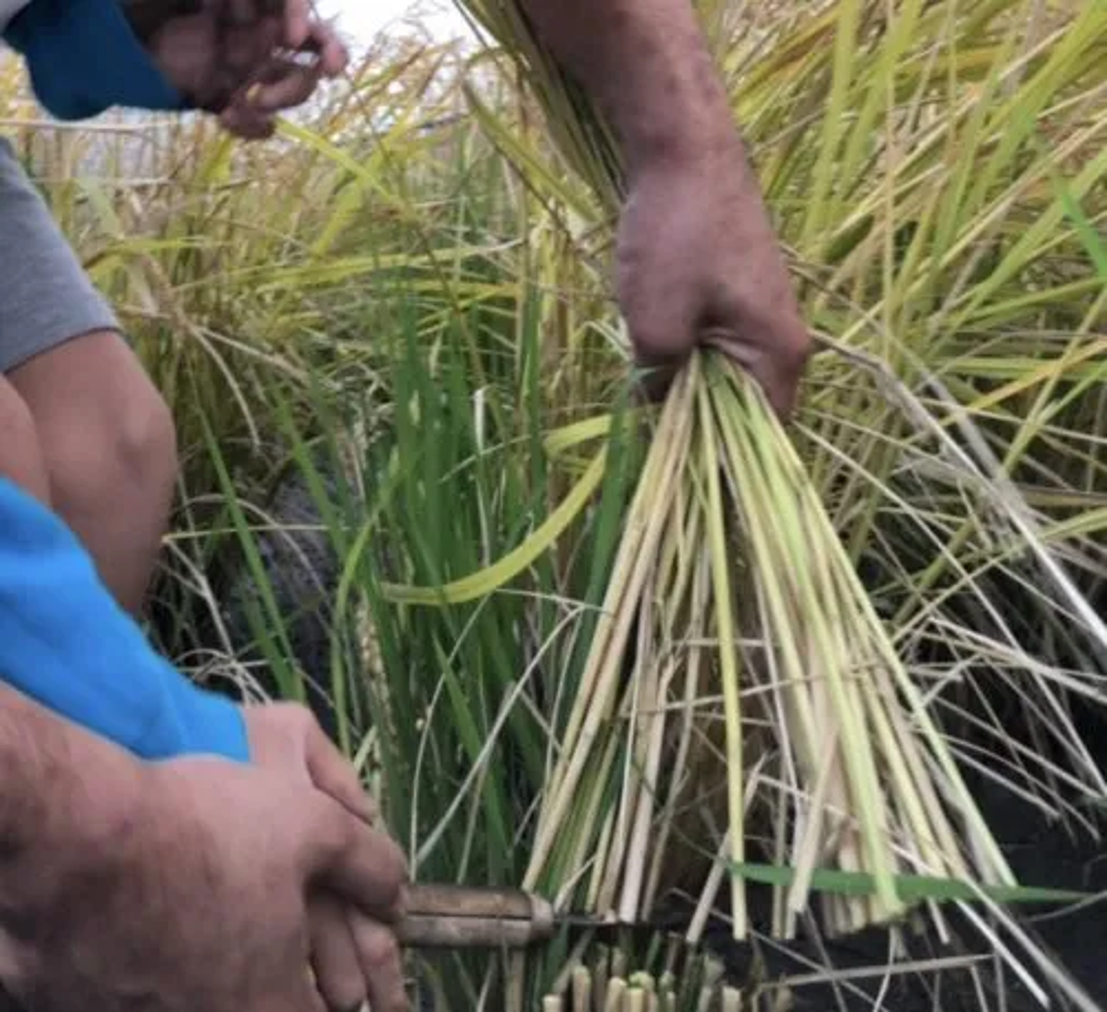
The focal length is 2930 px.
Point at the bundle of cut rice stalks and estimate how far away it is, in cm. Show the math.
Pixel: (778, 685)
Endpoints: (680, 375), (791, 933)
Size in the image = sqrt((791 - 680)^2 + (933 - 375)^2) = 569 px
Real size: about 24.0 cm
Distance from the camera = focal length * real size / size in the image = 2930 * 24.0 / 569 = 123.6 cm
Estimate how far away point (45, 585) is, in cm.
100.7
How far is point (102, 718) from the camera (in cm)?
101.7
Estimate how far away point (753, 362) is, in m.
1.284
